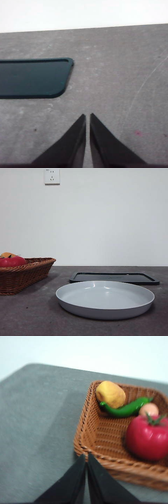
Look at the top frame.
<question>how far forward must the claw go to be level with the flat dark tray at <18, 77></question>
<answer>around 0.271 m</answer>
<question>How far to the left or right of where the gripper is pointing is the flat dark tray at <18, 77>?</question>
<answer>0.166 m left</answer>
